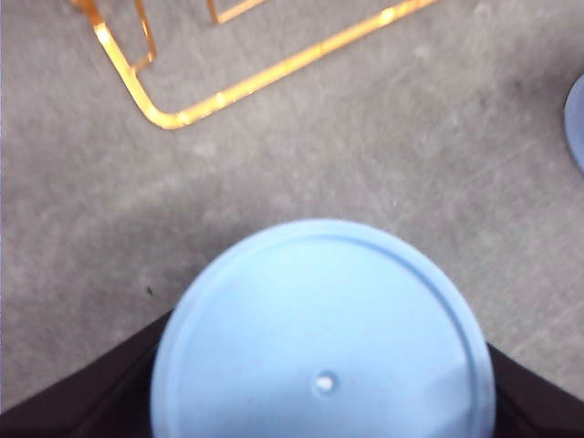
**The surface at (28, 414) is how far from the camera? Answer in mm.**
About 72 millimetres.

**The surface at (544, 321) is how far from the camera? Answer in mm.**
About 202 millimetres.

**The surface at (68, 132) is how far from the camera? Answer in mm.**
About 192 millimetres.

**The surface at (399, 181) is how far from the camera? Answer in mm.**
About 208 millimetres.

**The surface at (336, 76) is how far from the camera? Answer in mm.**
About 216 millimetres.

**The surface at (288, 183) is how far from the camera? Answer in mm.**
About 201 millimetres.

